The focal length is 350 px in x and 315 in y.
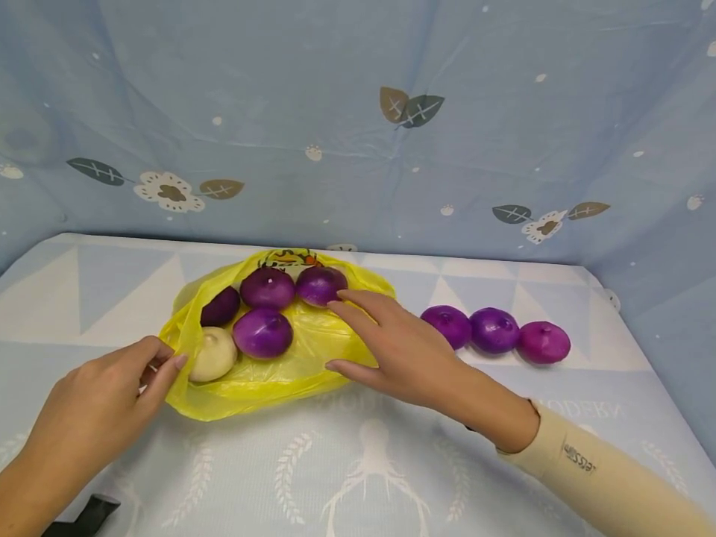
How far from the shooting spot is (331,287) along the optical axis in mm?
523

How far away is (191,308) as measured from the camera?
38.2cm

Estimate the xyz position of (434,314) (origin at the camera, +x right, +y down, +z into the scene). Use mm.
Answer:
(111, 75, 512)

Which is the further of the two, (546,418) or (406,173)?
(406,173)

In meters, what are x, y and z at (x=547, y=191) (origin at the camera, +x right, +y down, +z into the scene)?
(0.296, -0.134, 0.553)

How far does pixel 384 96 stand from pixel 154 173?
332 millimetres

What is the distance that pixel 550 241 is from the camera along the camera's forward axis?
2.216ft

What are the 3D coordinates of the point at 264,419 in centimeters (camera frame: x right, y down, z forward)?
(-11.6, 20.8, 43.7)

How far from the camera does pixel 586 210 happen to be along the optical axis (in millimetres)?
629

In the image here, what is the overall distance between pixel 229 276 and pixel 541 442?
0.365m

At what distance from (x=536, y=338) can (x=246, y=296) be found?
0.441 metres

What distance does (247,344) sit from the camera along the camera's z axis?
1.477 feet

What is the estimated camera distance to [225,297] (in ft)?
1.630

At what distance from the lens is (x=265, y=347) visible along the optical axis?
0.447m

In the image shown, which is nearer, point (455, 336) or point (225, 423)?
point (225, 423)

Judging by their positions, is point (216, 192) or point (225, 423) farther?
point (216, 192)

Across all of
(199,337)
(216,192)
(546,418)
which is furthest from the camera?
(216,192)

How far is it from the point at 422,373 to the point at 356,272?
0.194 metres

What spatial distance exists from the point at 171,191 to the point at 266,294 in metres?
0.222

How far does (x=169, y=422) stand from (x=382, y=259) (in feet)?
1.373

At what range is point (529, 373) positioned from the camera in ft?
1.779

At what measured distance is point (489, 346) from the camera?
52.8 cm

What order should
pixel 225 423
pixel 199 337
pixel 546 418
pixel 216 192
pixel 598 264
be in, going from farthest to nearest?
pixel 598 264 > pixel 216 192 > pixel 225 423 > pixel 199 337 > pixel 546 418
